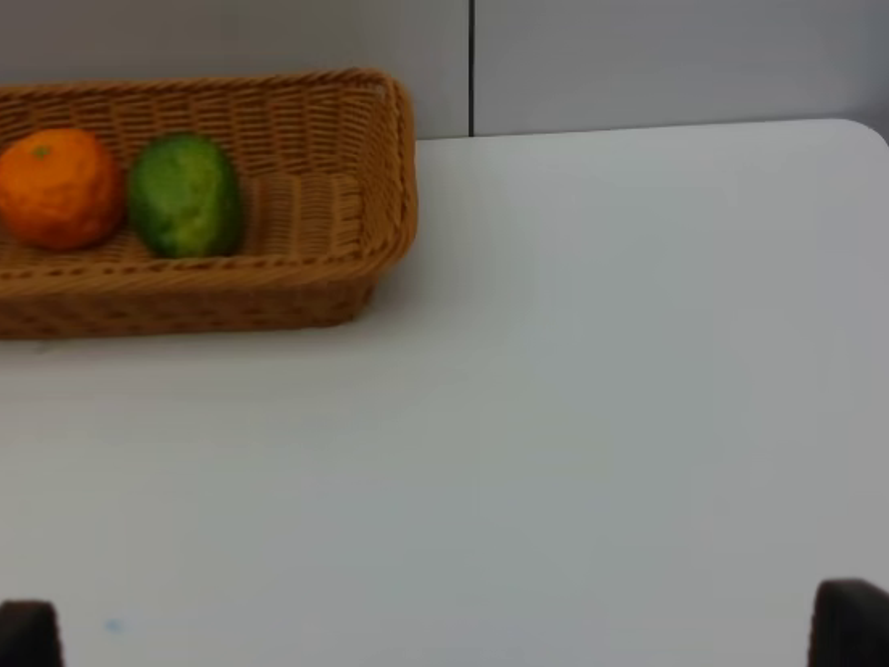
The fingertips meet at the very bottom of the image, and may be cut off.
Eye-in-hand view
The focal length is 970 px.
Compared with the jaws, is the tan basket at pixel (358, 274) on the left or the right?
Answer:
Left
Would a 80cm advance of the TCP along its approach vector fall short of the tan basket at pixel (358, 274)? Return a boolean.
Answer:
False
